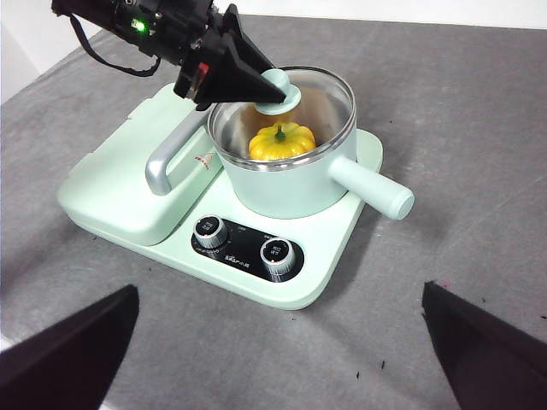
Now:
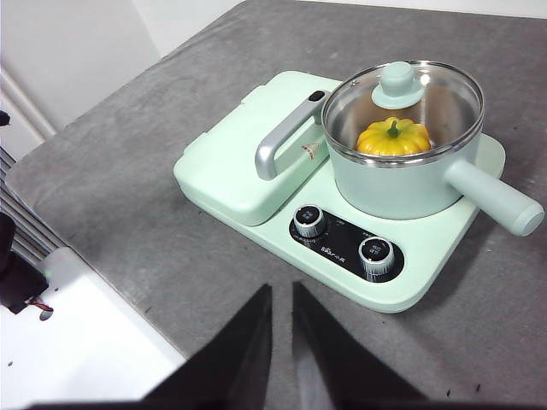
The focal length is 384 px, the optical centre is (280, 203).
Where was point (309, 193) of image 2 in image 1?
[208, 203]
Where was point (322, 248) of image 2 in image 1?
[226, 256]
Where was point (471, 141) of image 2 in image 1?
[347, 137]
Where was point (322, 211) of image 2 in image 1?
[222, 220]
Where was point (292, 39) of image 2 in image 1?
hidden
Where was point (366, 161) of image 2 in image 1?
[257, 167]
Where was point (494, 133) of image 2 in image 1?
[372, 128]
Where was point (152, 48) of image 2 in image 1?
[29, 66]
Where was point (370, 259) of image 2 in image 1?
[272, 260]
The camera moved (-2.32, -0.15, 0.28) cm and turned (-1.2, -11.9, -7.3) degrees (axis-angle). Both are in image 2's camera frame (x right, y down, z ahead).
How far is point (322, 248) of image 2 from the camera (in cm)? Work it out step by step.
Match in image 1: (226, 256)
Lens distortion: small
With the camera's turn undone = (226, 256) rotated by (1.2, 11.9, 7.3) degrees = (300, 245)
Shift in x = 300 - 322 = -22 px
Pixels from centre = 300 - 280 = 20 px
Depth = (focal length * move right - pixels from centre * move ahead) / shift = (384 * (-2.32) - 20 * 0.28) / (-22) = (-890.88 - 5.6) / (-22) = -896.48 / (-22) = 40.7 cm
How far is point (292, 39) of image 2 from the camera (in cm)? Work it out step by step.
Match in image 1: hidden, so can't triangulate
Depth by eye ~ 85.1 cm
